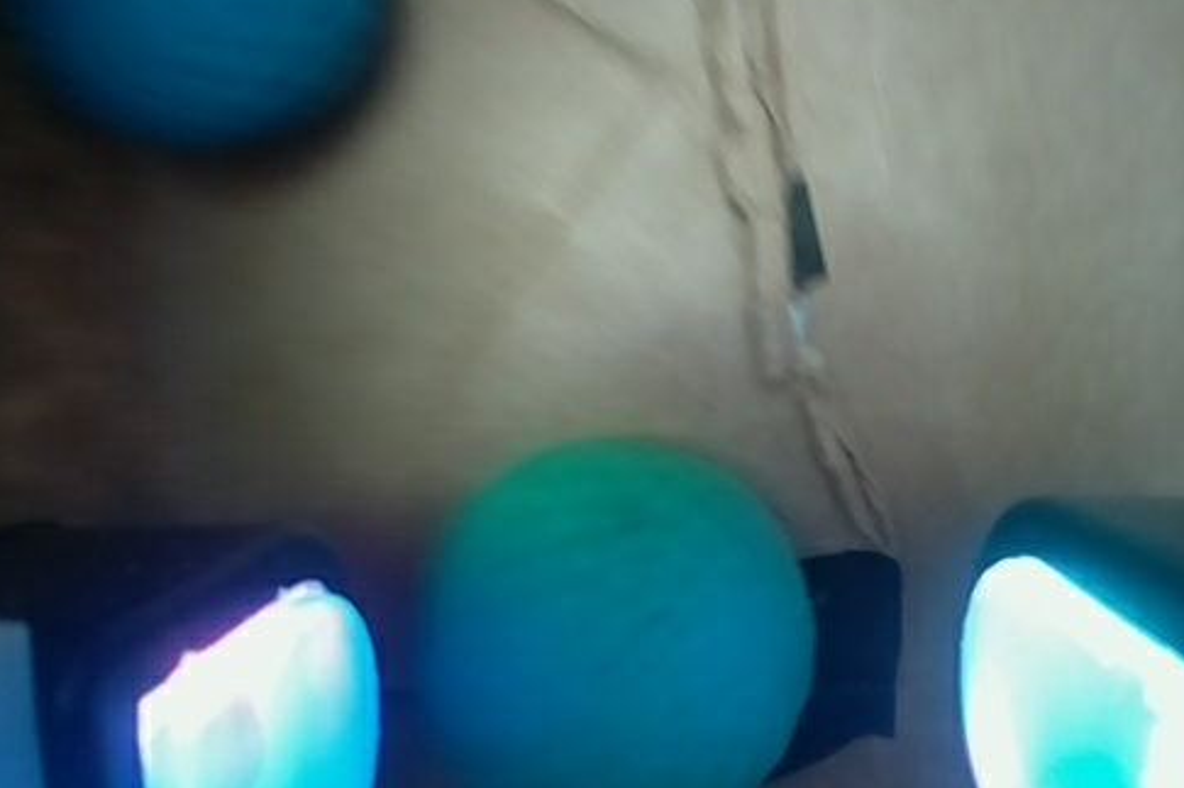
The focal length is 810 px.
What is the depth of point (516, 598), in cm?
7.8
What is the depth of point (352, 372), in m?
0.113
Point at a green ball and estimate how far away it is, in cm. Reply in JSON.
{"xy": [616, 657], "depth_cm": 7.5}
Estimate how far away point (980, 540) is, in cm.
10.6
